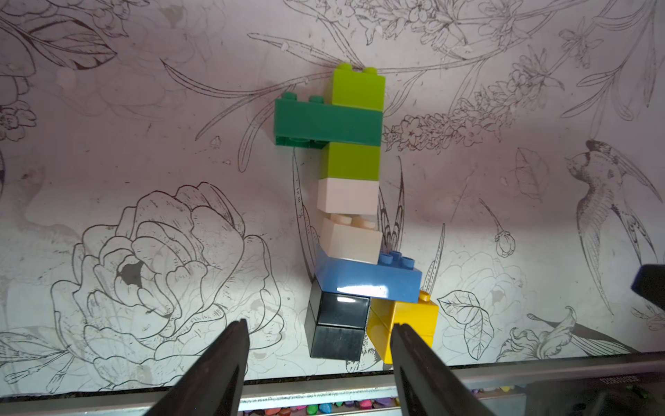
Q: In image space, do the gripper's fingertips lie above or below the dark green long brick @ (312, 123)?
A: below
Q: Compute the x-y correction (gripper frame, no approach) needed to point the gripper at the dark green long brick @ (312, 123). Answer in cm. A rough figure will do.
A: 1 cm to the left, then 7 cm up
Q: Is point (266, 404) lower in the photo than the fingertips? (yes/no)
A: yes
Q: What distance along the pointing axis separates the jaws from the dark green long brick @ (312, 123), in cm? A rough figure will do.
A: 7 cm
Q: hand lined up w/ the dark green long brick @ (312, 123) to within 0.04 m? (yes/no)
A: no
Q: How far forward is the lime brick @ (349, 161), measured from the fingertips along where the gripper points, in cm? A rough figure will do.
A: 7 cm
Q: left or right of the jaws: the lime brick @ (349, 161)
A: right
